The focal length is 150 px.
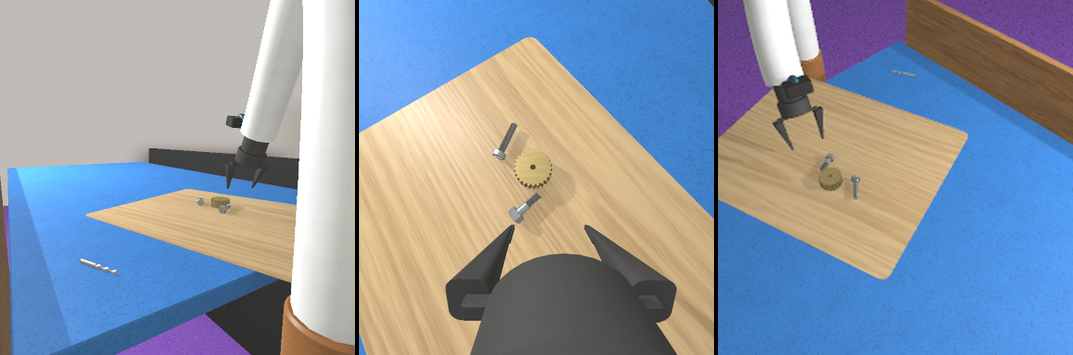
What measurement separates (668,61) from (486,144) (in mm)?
340

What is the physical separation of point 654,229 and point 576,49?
0.318m

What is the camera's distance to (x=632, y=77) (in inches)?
9.99

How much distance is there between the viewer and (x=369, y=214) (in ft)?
0.701

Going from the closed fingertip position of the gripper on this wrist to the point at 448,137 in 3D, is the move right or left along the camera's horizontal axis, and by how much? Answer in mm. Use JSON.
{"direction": "left", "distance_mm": 152}

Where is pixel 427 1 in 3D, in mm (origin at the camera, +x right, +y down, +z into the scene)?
(-228, -369, 316)

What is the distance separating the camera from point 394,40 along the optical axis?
0.293 m

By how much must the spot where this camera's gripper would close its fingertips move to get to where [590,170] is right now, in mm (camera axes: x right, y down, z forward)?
(65, -56, 77)

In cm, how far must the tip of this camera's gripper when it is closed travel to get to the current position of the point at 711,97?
33.2

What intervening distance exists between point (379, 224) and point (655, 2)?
61.0 centimetres

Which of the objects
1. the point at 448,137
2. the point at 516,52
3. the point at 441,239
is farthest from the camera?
the point at 516,52

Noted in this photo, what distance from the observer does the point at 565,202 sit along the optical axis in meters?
0.208

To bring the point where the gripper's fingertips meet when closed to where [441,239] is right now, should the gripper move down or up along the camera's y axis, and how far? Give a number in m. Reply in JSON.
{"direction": "down", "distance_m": 0.037}

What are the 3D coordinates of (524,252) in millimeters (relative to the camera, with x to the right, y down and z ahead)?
(-15, 97, 195)

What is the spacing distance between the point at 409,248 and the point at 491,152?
0.168 meters

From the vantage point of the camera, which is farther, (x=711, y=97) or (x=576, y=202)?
(x=711, y=97)

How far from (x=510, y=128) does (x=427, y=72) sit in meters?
0.203

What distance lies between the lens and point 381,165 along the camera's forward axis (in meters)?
0.231

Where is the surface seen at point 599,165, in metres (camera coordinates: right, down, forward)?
(0.092, -0.017, 0.219)

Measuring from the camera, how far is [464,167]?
225mm

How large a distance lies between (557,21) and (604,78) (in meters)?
0.155

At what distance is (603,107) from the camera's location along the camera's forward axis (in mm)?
241

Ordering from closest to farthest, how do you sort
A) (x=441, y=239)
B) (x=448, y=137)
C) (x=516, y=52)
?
(x=441, y=239) < (x=448, y=137) < (x=516, y=52)

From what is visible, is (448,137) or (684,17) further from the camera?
(684,17)

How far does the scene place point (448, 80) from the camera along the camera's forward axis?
265 millimetres

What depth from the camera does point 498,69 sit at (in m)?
0.267
